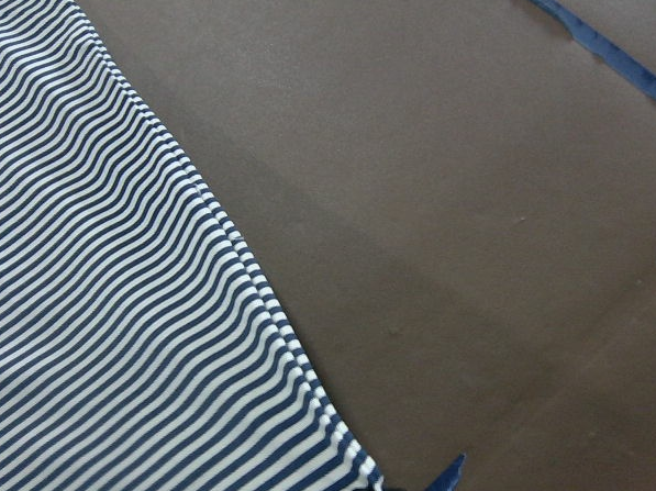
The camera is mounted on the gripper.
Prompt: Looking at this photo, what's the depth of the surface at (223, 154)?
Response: 25.6 cm

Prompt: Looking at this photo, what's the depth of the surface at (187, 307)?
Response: 21.4 cm

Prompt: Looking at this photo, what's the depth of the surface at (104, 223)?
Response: 24.2 cm

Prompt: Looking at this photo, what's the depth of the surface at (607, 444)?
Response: 19.9 cm

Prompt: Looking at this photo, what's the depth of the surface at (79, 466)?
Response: 20.6 cm

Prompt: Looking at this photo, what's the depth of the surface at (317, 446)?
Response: 17.6 cm

